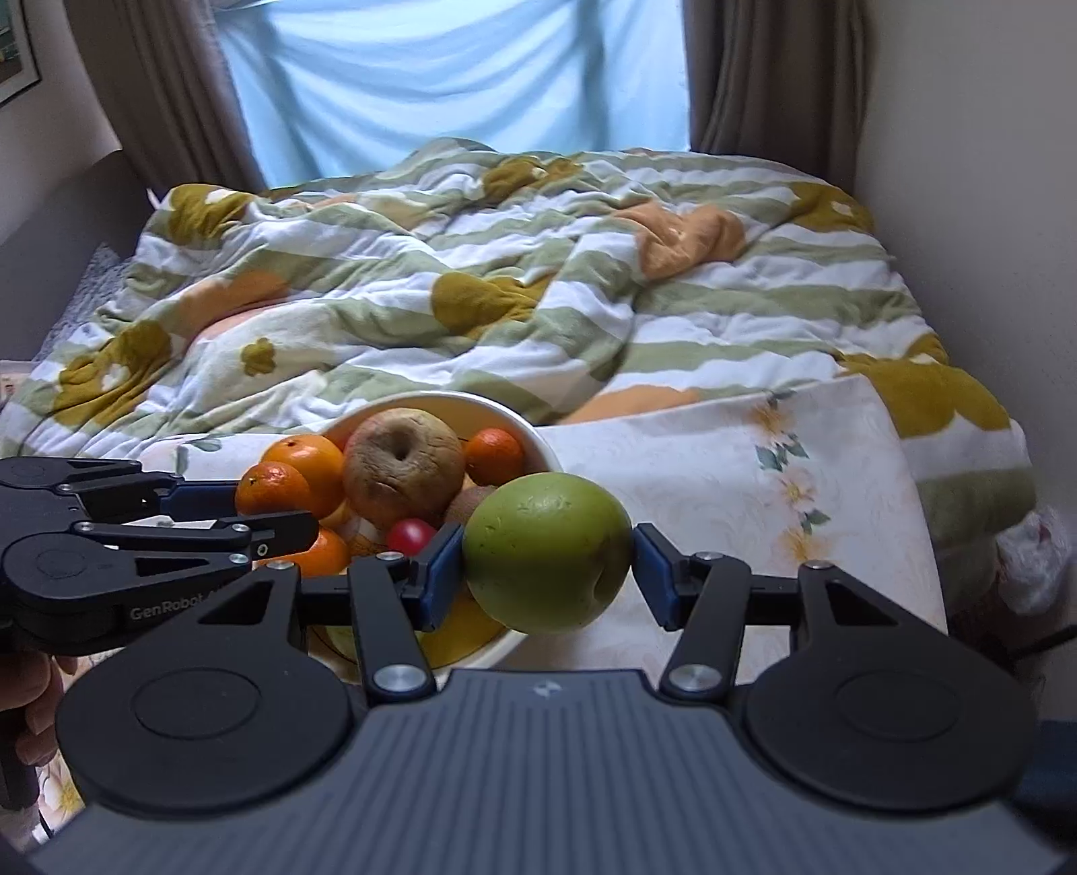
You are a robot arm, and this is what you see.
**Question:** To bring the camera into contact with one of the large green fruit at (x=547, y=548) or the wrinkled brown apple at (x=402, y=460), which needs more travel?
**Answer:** The wrinkled brown apple

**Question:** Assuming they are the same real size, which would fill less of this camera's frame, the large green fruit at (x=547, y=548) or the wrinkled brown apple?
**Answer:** The wrinkled brown apple

